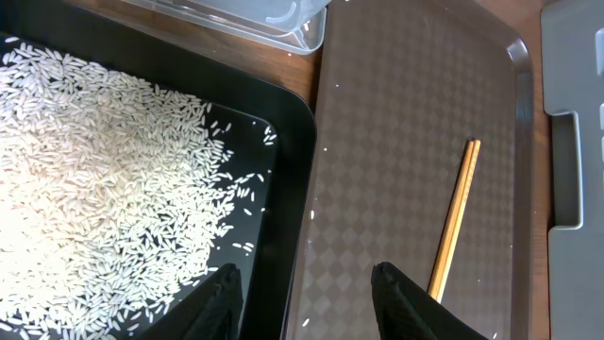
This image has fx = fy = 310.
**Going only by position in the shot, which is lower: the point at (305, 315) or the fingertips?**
The point at (305, 315) is lower in the shot.

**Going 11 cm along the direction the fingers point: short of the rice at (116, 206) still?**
no

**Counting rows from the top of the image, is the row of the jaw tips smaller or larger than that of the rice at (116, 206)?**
The row number is larger for the jaw tips.

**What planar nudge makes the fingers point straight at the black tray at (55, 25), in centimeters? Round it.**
Slide 13 cm to the left and 7 cm up.

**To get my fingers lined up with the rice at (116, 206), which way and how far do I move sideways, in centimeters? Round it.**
Close to 11 cm to the left.

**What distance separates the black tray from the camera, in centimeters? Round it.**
Roughly 15 cm from the viewpoint.

